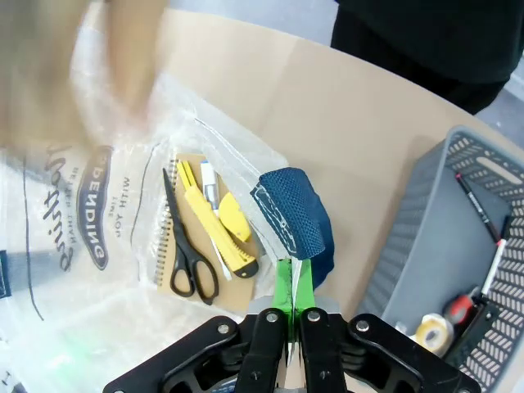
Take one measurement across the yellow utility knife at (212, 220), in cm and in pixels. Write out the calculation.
Actual size ≈ 15.5 cm
Edges: (177, 170), (251, 276)
Size in the image = √((251 - 177)² + (276 - 170)²) = 129 px
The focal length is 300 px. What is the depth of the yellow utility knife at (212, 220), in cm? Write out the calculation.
Distance from the camera = focal length · actual size / size in the image = 300 · 15.5 / 129 = 36.0 cm
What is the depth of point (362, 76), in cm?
36.6
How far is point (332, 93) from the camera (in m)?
0.371
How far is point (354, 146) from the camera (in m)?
0.365
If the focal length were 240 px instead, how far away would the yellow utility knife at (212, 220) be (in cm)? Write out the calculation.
Distance from the camera = focal length · actual size / size in the image = 240 · 15.5 / 129 = 28.8 cm
